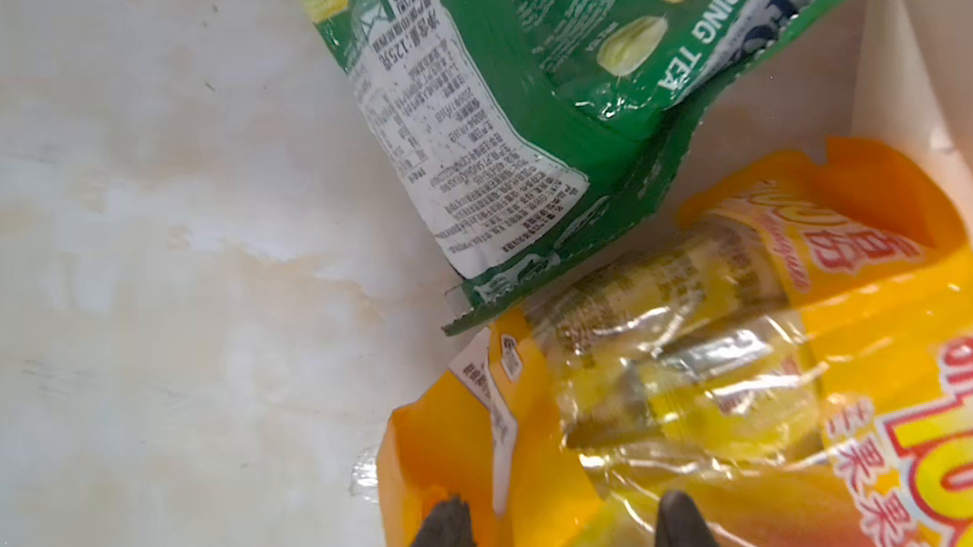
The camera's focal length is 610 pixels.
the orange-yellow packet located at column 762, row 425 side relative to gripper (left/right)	right
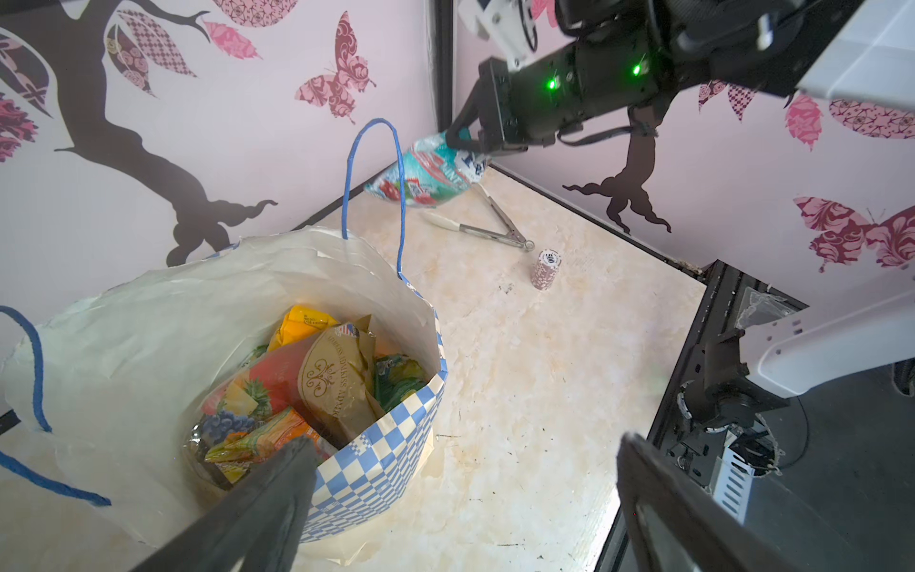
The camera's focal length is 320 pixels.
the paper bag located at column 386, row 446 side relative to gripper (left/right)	left
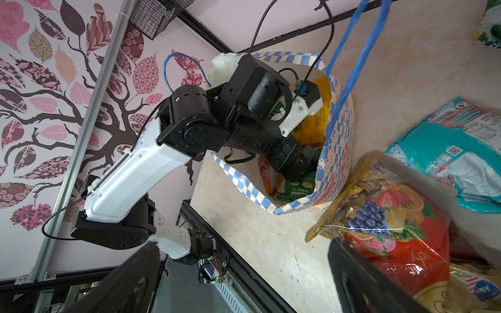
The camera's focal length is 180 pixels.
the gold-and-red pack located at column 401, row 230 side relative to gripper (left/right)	right
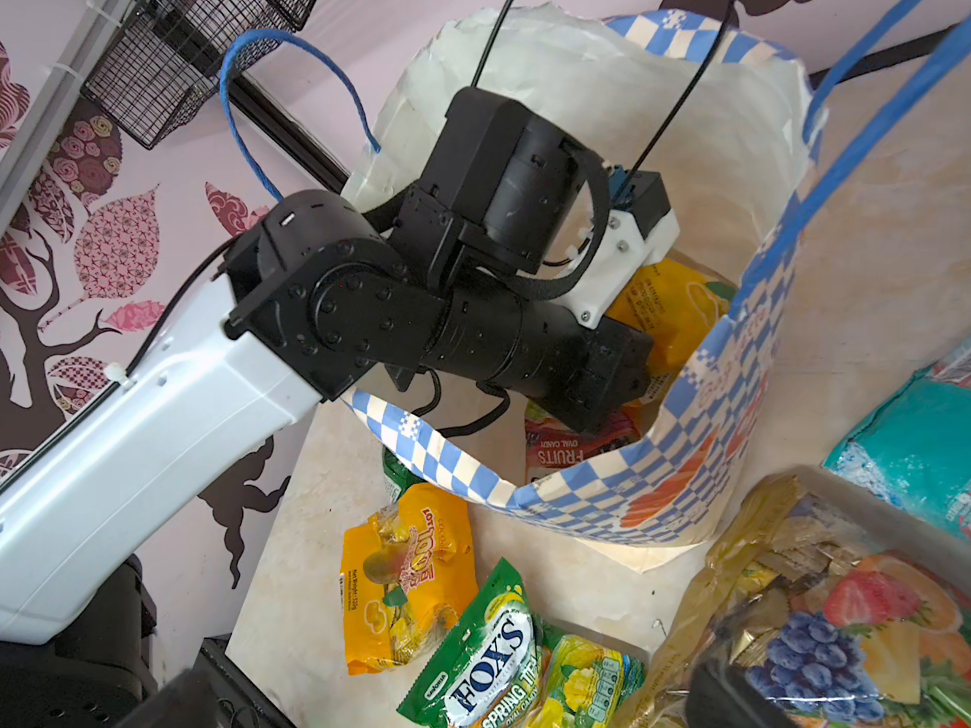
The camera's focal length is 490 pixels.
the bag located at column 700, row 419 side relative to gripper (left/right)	right
